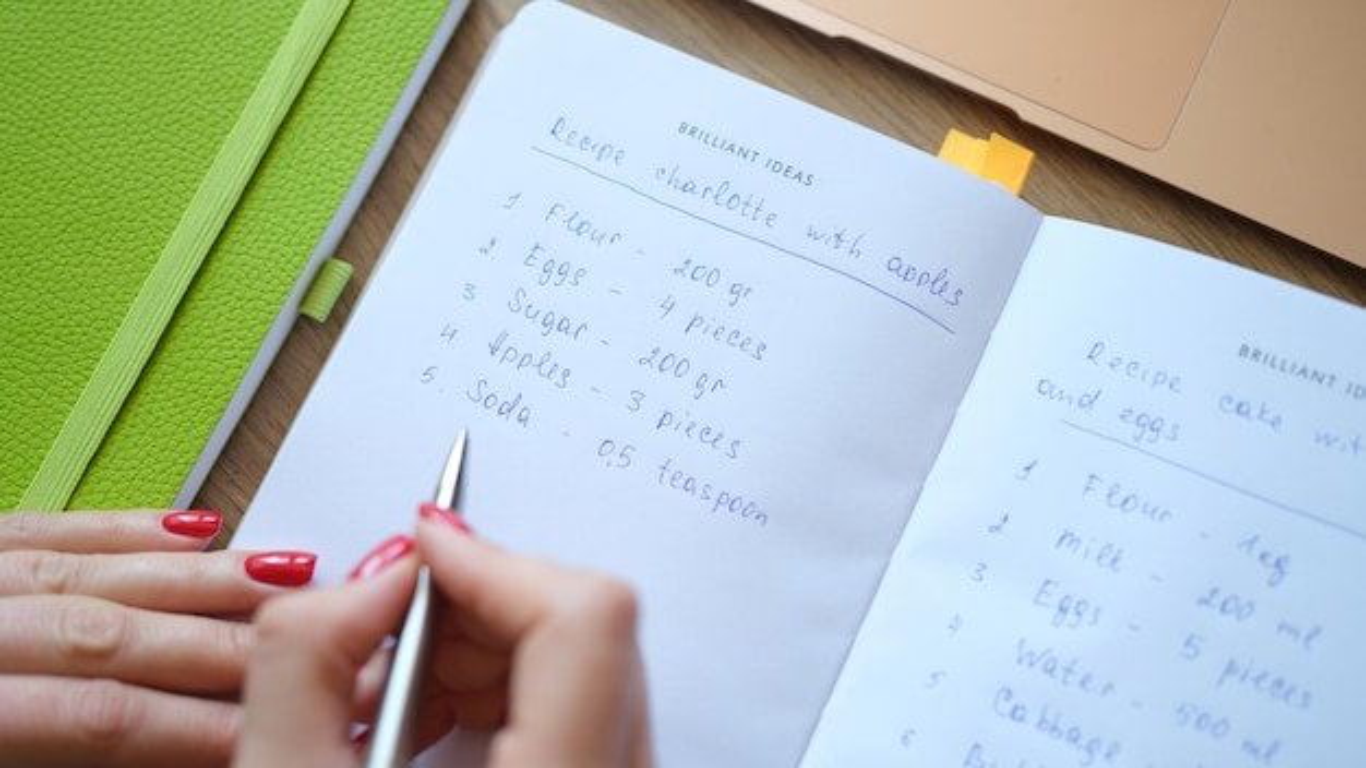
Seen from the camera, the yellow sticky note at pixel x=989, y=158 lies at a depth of 16.7 inches.
